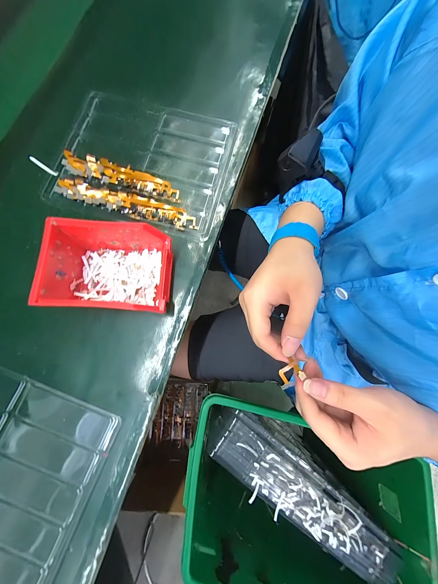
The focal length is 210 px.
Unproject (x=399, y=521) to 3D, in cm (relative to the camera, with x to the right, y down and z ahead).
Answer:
(37.3, 47.5, 43.6)

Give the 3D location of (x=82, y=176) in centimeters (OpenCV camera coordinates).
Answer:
(-22.2, -18.8, 34.2)

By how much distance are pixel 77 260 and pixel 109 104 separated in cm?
29.1

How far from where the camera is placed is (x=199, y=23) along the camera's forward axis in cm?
75.3

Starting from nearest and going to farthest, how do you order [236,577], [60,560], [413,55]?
[413,55]
[60,560]
[236,577]

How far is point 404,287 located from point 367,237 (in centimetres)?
6.1

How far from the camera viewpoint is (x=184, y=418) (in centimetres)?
81.4

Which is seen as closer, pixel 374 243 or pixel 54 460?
pixel 374 243

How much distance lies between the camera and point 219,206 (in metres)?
0.342

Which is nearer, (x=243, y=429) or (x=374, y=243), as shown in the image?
(x=374, y=243)

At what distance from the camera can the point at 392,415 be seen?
17.2 cm

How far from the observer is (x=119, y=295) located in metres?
0.300

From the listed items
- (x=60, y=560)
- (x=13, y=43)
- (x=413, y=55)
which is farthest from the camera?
(x=13, y=43)

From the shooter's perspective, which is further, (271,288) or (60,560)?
(60,560)

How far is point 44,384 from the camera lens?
279 mm

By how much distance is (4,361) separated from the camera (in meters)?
0.288

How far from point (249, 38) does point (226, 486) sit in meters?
1.503

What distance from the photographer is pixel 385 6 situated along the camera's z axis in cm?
69.8

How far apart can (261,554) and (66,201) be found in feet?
2.506

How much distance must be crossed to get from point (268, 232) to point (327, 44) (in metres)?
0.725

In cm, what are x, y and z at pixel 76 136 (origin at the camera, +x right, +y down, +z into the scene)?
(-24.8, -26.9, 36.5)

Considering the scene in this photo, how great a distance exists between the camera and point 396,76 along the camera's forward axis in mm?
171

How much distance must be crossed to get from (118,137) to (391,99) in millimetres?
384
